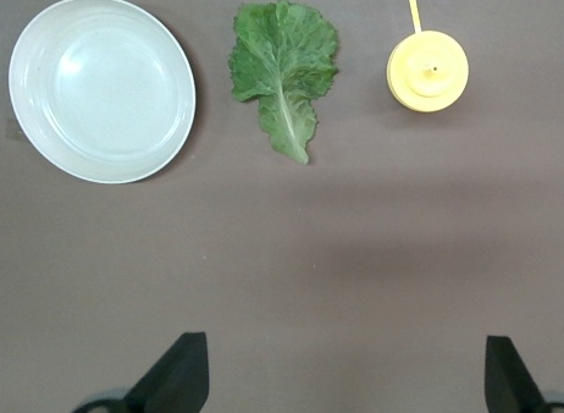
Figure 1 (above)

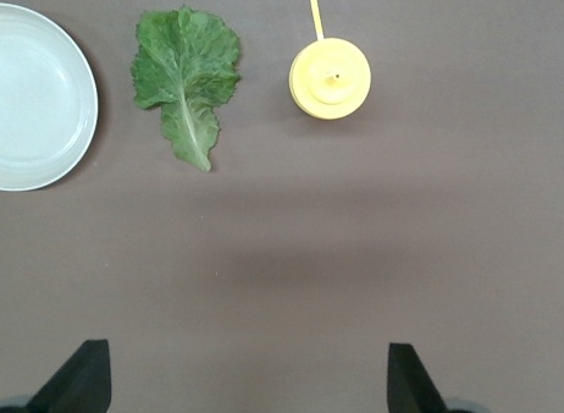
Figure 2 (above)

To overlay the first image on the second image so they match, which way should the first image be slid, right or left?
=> left
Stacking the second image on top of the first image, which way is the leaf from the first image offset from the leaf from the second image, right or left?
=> right
